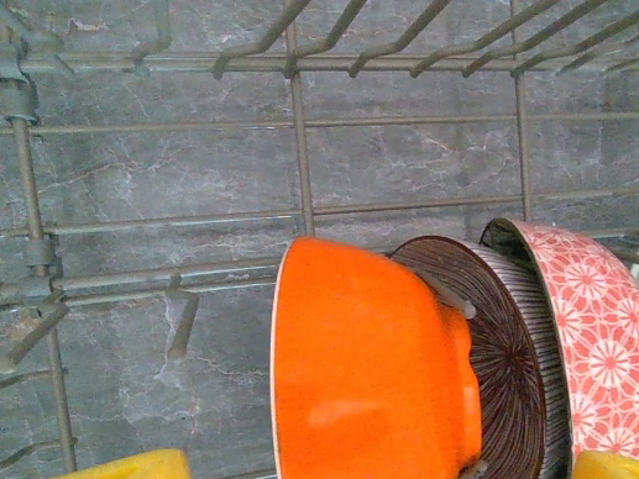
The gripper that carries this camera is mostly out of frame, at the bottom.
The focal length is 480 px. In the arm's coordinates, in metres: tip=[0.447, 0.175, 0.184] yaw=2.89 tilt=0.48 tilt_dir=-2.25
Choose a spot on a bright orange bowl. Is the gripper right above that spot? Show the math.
Bright orange bowl: at (377, 398)
Where the gripper would land: (355, 425)
Offset right in the picture ≈ 0.007 m
Offset up in the picture ≈ 0.006 m
Picture right, in the arm's axes = (cos(yaw), sin(yaw)) = (cos(2.89), sin(2.89)) = (-0.969, 0.249)
Picture up, in the arm's axes = (-sin(yaw), cos(yaw)) = (-0.249, -0.969)
Move = offset right · picture right + offset up · picture up = 0.007 · (-0.969, 0.249) + 0.006 · (-0.249, -0.969) = (-0.008, -0.004) m
Target = tip + move = (0.447, 0.175) + (-0.008, -0.004) = (0.439, 0.171) m
Distance to move = √((-0.008)² + (-0.004)²) = 0.009 m
Lined up (within 0.02 m)? 0.009 < 0.02, so yes
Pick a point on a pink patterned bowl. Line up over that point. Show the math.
Pink patterned bowl: at (607, 330)
Where the gripper would land: (355, 425)
Offset right in the picture ≈ 0.076 m
Offset up in the picture ≈ 0.024 m
Picture right, in the arm's axes = (cos(yaw), sin(yaw)) = (cos(2.89), sin(2.89)) = (-0.969, 0.249)
Picture up, in the arm's axes = (-sin(yaw), cos(yaw)) = (-0.249, -0.969)
Move = offset right · picture right + offset up · picture up = 0.076 · (-0.969, 0.249) + 0.024 · (-0.249, -0.969) = (-0.080, -0.004) m
Target = tip + move = (0.447, 0.175) + (-0.080, -0.004) = (0.367, 0.171) m
Distance to move = √((-0.080)² + (-0.004)²) = 0.080 m
Lined up to begin with (within 0.02 m)? 0.080 ≥ 0.02, so no
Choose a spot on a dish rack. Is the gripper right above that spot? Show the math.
Dish rack: at (596, 116)
Where the gripper would land: (355, 425)
Offset right in the picture ≈ 0.168 m
Offset up in the picture ≈ 0.137 m
Picture right, in the arm's axes = (cos(yaw), sin(yaw)) = (cos(2.89), sin(2.89)) = (-0.969, 0.249)
Picture up, in the arm's axes = (-sin(yaw), cos(yaw)) = (-0.249, -0.969)
Move = offset right · picture right + offset up · picture up = 0.168 · (-0.969, 0.249) + 0.137 · (-0.249, -0.969) = (-0.197, -0.091) m
Target = tip + move = (0.447, 0.175) + (-0.197, -0.091) = (0.250, 0.084) m
Distance to move = √((-0.197)² + (-0.091)²) = 0.217 m
Lined up (within 0.02 m)? 0.217 ≥ 0.02, so no
